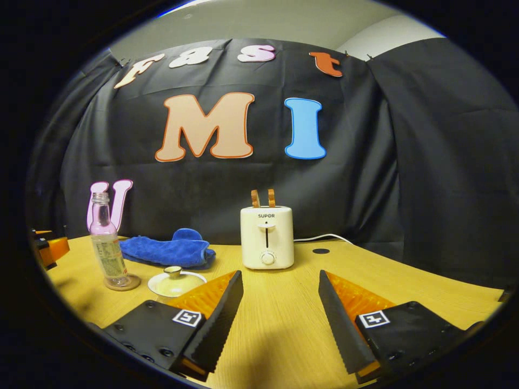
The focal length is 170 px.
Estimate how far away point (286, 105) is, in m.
0.638
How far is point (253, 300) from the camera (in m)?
0.254
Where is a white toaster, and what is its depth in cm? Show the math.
Position in the image: (265, 220)
Opposite edges: (241, 238), (293, 236)
Size in the image = √((293 - 241)² + (238 - 236)²) = 52 px
Actual size ≈ 12.4 cm
Depth = focal length × actual size / size in the image = 170 × 12.4 / 52 = 40.5 cm
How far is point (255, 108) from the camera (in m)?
0.610
